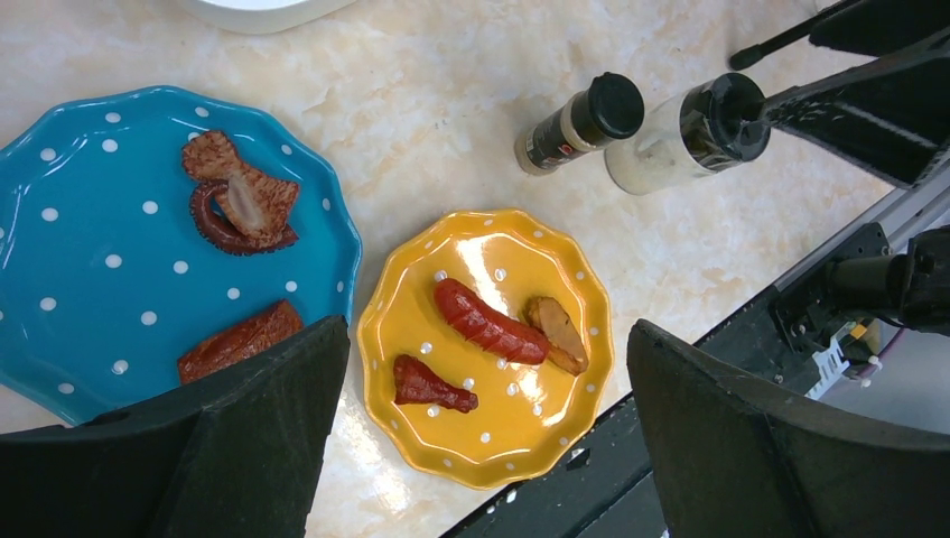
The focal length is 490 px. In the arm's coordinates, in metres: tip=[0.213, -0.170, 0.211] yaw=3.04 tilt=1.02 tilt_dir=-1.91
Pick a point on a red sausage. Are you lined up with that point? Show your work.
Red sausage: pixel (500, 333)
Spot straight below the gripper: (380, 326)
Offset right in the picture ≈ 0.076 m
Offset up in the picture ≈ -0.004 m
Picture right, in the arm's axes = (cos(yaw), sin(yaw)) = (cos(3.04), sin(3.04)) = (-0.995, 0.101)
Picture up, in the arm's axes = (-sin(yaw), cos(yaw)) = (-0.101, -0.995)
Move = offset right · picture right + offset up · picture up = 0.076 · (-0.995, 0.101) + (-0.004) · (-0.101, -0.995) = (-0.075, 0.012) m
Target = tip + move = (0.213, -0.170) + (-0.075, 0.012) = (0.138, -0.158) m
Distance to move = √((-0.075)² + 0.012²) = 0.076 m
Lined up (within 0.02 m)? 0.076 ≥ 0.02, so no
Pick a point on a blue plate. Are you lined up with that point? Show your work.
Blue plate: pixel (120, 288)
Spot straight below the gripper: (380, 326)
Offset right in the picture ≈ -0.148 m
Offset up in the picture ≈ 0.021 m
Picture right, in the arm's axes = (cos(yaw), sin(yaw)) = (cos(3.04), sin(3.04)) = (-0.995, 0.101)
Picture up, in the arm's axes = (-sin(yaw), cos(yaw)) = (-0.101, -0.995)
Move = offset right · picture right + offset up · picture up = -0.148 · (-0.995, 0.101) + 0.021 · (-0.101, -0.995) = (0.145, -0.036) m
Target = tip + move = (0.213, -0.170) + (0.145, -0.036) = (0.358, -0.206) m
Distance to move = √(0.145² + (-0.036)²) = 0.149 m
Lined up (within 0.02 m)? 0.149 ≥ 0.02, so no
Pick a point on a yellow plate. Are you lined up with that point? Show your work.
Yellow plate: pixel (515, 260)
Spot straight below the gripper: (380, 326)
Offset right in the picture ≈ 0.101 m
Offset up in the picture ≈ 0.049 m
Picture right, in the arm's axes = (cos(yaw), sin(yaw)) = (cos(3.04), sin(3.04)) = (-0.995, 0.101)
Picture up, in the arm's axes = (-sin(yaw), cos(yaw)) = (-0.101, -0.995)
Move = offset right · picture right + offset up · picture up = 0.101 · (-0.995, 0.101) + 0.049 · (-0.101, -0.995) = (-0.105, -0.039) m
Target = tip + move = (0.213, -0.170) + (-0.105, -0.039) = (0.108, -0.209) m
Distance to move = √((-0.105)² + (-0.039)²) = 0.112 m
Lined up (within 0.02 m)? 0.112 ≥ 0.02, so no
